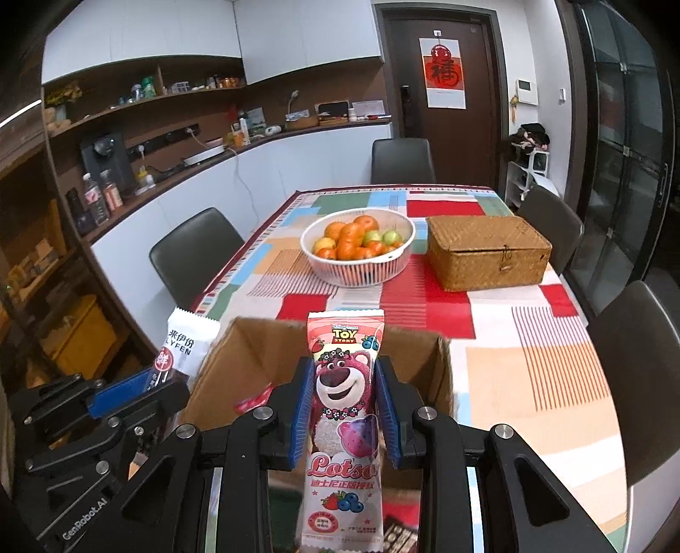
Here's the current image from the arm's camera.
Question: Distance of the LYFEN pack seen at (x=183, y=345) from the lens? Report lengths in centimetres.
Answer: 12.1 centimetres

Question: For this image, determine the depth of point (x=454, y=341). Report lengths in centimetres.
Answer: 38.7 centimetres

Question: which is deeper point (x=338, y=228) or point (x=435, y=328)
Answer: Point (x=338, y=228)

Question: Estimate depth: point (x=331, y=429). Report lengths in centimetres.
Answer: 9.8 centimetres

